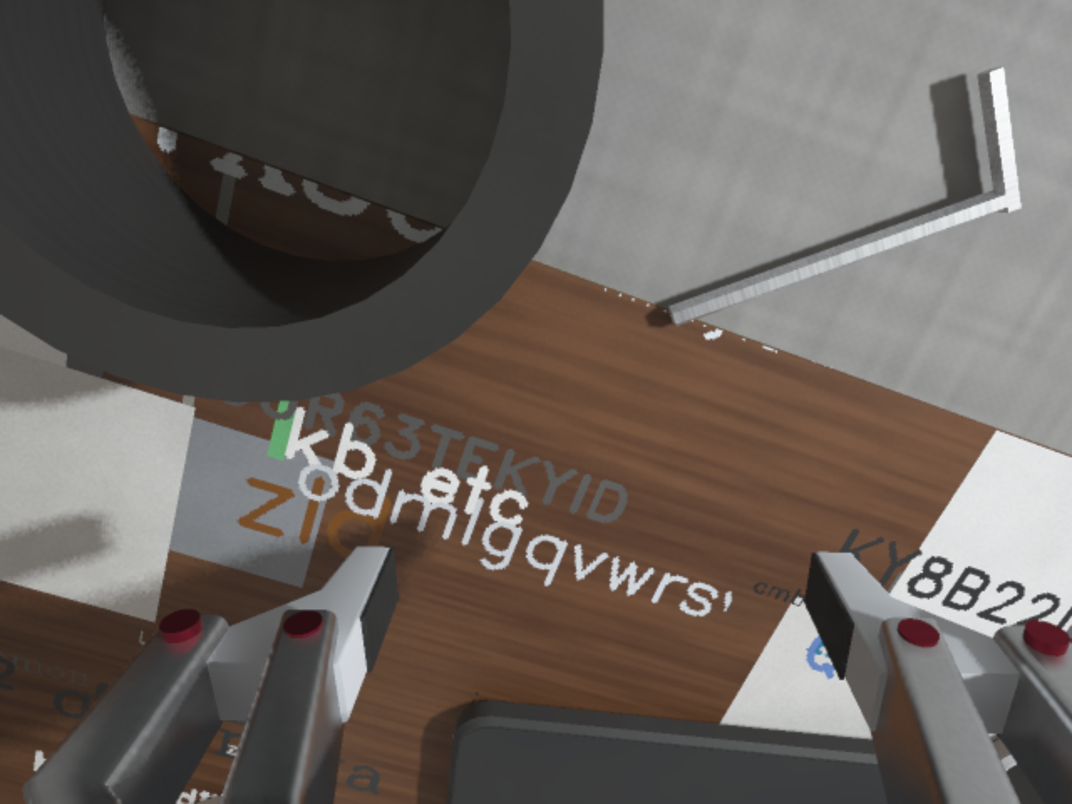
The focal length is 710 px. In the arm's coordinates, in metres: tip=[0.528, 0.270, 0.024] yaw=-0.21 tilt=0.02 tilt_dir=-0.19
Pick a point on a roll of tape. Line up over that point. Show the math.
Roll of tape: pixel (134, 252)
Spot straight below the gripper: (586, 428)
Gap right in the picture ≈ -0.073 m
Gap up in the picture ≈ 0.044 m
Picture right, in the arm's axes = (cos(yaw), sin(yaw)) = (cos(-0.21), sin(-0.21)) = (0.978, -0.208)
Picture up, in the arm's axes = (-sin(yaw), cos(yaw)) = (0.208, 0.978)
Move = gap right × picture right + gap up × picture up = -0.073 × (0.978, -0.208) + 0.044 × (0.208, 0.978) = (-0.062, 0.058) m
Target = tip + move = (0.528, 0.270) + (-0.062, 0.058) = (0.466, 0.328) m
Length of the move = √((-0.062)² + 0.058²) = 0.085 m
Lined up to begin with (within 0.02 m)? 0.085 ≥ 0.02, so no
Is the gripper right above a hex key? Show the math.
Hex key: pixel (895, 233)
Spot straight below the gripper: (586, 428)
Gap right in the picture ≈ 0.058 m
Gap up in the picture ≈ 0.043 m
Picture right, in the arm's axes = (cos(yaw), sin(yaw)) = (cos(-0.21), sin(-0.21)) = (0.978, -0.208)
Picture up, in the arm's axes = (-sin(yaw), cos(yaw)) = (0.208, 0.978)
Move = gap right × picture right + gap up × picture up = 0.058 × (0.978, -0.208) + 0.043 × (0.208, 0.978) = (0.066, 0.030) m
Target = tip + move = (0.528, 0.270) + (0.066, 0.030) = (0.594, 0.300) m
Length of the move = √(0.066² + 0.030²) = 0.072 m
Lined up (within 0.02 m)? 0.072 ≥ 0.02, so no
